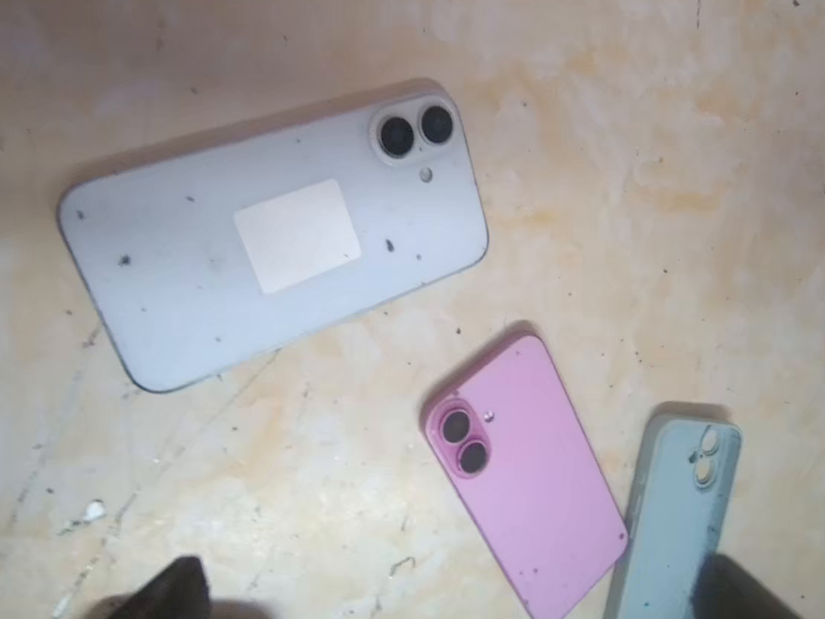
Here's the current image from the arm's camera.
> After mirroring the image top-to-bottom, on which side of the gripper, right or left, would the white phone sit?
left
> In the camera view, which side of the white phone, right or left, faces away from the gripper?
left
